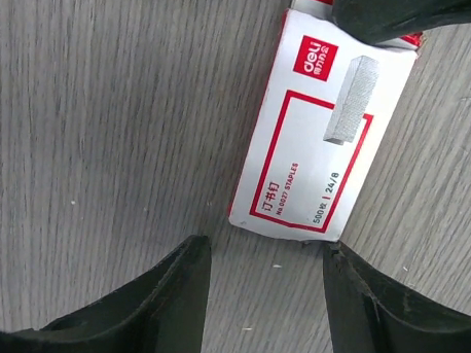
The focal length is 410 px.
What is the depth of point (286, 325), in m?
0.169
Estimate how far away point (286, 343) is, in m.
0.174
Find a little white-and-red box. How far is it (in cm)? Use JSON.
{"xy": [301, 179], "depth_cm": 12.7}
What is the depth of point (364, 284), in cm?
9.7
